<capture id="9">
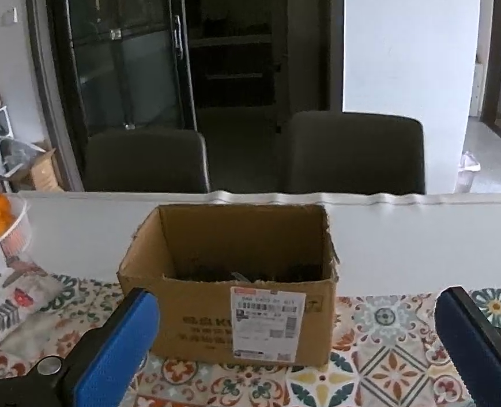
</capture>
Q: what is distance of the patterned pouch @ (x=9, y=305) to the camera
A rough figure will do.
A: Estimated at 47cm.
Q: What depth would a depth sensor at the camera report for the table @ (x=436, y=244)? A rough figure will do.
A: Looks like 58cm.
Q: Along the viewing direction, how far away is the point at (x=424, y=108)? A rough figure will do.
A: Maybe 141cm.
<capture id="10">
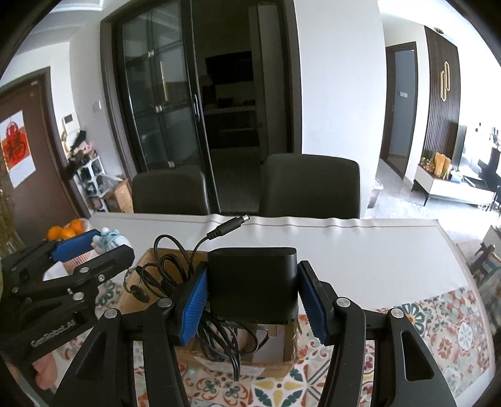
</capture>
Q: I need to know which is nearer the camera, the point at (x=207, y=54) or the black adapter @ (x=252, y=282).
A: The black adapter @ (x=252, y=282) is in front.
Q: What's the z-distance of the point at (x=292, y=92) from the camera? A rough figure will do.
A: Approximately 100cm.
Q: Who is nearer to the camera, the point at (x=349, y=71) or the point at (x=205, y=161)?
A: The point at (x=349, y=71) is nearer the lens.
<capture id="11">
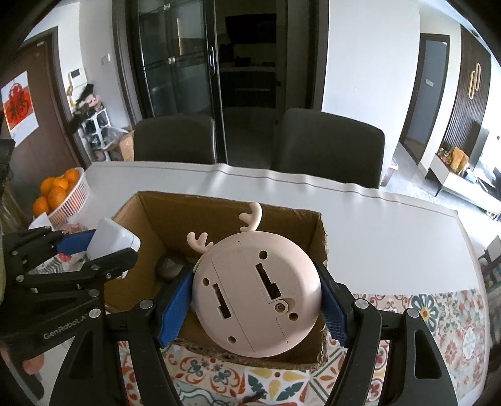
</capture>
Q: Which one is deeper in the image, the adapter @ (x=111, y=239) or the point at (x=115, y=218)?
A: I think the point at (x=115, y=218).
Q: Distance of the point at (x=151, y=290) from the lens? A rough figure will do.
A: Approximately 27cm.
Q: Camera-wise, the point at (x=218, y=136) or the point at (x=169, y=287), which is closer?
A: The point at (x=169, y=287) is nearer the lens.
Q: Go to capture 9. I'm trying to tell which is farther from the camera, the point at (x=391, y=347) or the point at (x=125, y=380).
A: The point at (x=391, y=347).
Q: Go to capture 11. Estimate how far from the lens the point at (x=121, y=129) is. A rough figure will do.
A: 134cm from the camera.
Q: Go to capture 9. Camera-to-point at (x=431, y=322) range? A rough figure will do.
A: The depth is 44cm.
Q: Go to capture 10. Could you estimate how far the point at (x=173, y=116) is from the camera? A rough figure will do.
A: Around 129cm.
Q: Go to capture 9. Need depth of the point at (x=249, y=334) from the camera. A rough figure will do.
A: It's about 38cm away.
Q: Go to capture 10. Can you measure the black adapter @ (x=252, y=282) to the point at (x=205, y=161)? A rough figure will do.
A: Best guess: 152cm.
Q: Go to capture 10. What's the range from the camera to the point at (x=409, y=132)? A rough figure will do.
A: I'd estimate 214cm.
